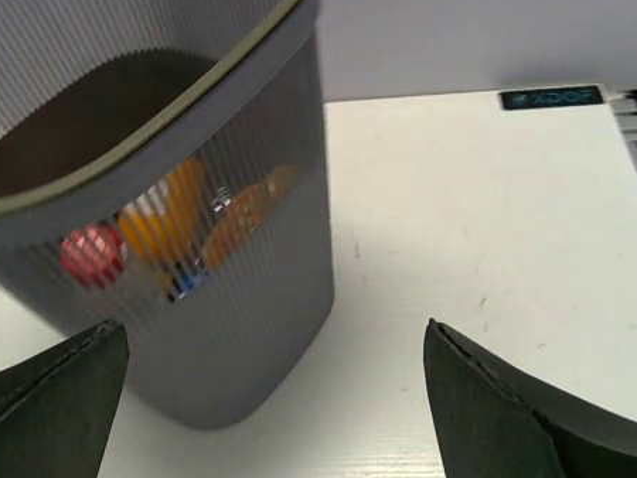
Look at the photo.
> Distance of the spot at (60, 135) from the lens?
roughly 17.1 inches
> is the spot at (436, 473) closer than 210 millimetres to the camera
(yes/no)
no
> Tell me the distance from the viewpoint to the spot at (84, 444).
roughly 4.5 inches
